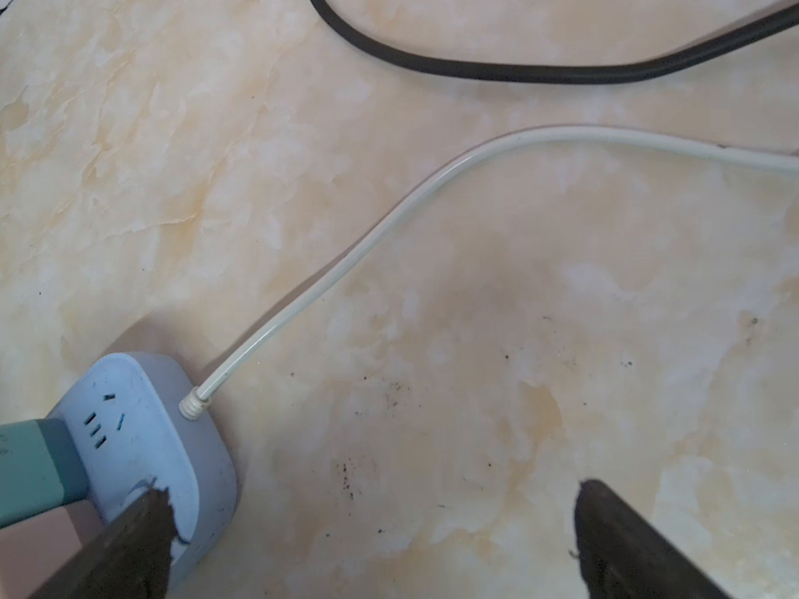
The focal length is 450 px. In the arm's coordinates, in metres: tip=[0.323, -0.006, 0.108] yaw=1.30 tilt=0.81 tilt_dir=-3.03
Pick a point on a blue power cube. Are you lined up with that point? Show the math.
Blue power cube: at (159, 420)
Where the gripper would land if lowered vertically: (463, 454)
Error right in the picture ≈ -0.131 m
Error up in the picture ≈ 0.010 m
Picture right, in the arm's axes = (cos(yaw), sin(yaw)) = (cos(1.30), sin(1.30)) = (0.267, 0.964)
Picture up, in the arm's axes = (-sin(yaw), cos(yaw)) = (-0.964, 0.267)
Move = error right × picture right + error up × picture up = -0.131 × (0.267, 0.964) + 0.010 × (-0.964, 0.267) = (-0.045, -0.124) m
New position = tip + move = (0.323, -0.006) + (-0.045, -0.124) = (0.278, -0.130) m
Distance to move = √((-0.045)² + (-0.124)²) = 0.132 m
Lined up (within 0.02 m)? 0.132 ≥ 0.02, so no
